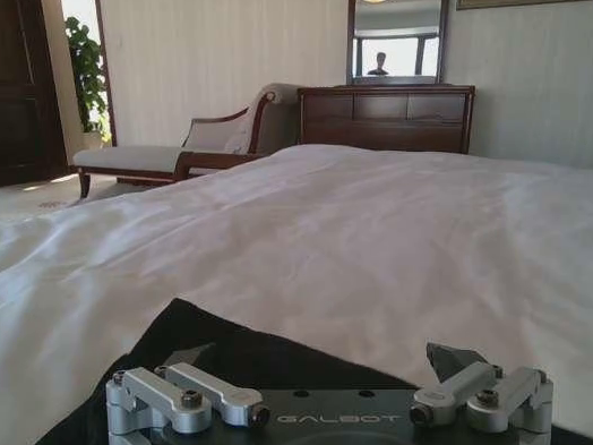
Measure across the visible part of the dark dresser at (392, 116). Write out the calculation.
Real size: about 111.4 cm
Edges: (301, 113), (471, 119)
Size in pixels = sqrt((471 - 301)^2 + (119 - 113)^2) = 170 px
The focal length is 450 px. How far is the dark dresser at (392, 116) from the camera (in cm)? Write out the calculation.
Depth = focal length * real size / size in pixels = 450 * 111.4 / 170 = 294.9 cm
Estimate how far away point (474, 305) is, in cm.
39.2
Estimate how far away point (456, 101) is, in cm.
271.1
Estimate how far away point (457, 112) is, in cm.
272.6
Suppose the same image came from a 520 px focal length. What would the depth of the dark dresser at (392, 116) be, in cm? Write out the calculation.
Depth = focal length * real size / size in pixels = 520 * 111.4 / 170 = 340.8 cm
